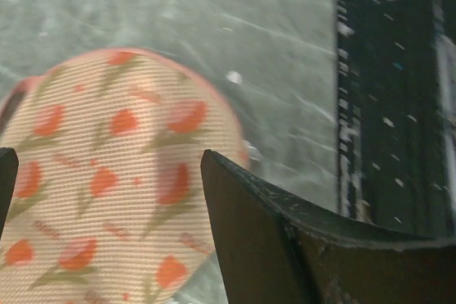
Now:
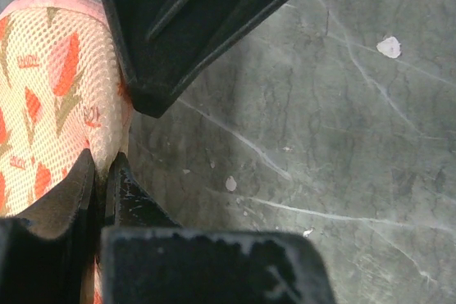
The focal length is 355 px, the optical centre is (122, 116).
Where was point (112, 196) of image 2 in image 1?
on the gripper
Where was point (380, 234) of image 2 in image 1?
hidden
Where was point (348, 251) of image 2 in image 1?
hidden
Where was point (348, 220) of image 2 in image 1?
hidden
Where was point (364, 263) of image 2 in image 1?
hidden
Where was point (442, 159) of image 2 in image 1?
[271, 139]
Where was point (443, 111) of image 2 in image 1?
[267, 111]
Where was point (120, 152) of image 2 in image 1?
on the gripper
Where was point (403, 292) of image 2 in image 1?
hidden
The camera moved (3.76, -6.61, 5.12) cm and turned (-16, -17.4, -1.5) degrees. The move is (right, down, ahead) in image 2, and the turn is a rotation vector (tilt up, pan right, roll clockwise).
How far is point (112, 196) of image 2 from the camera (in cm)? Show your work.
Same point in image 1: it moves with the camera, so can't triangulate
Depth by eye ≈ 9.4 cm
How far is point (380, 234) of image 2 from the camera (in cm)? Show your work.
Same point in image 1: hidden, so can't triangulate
Depth by eye ≈ 17.2 cm
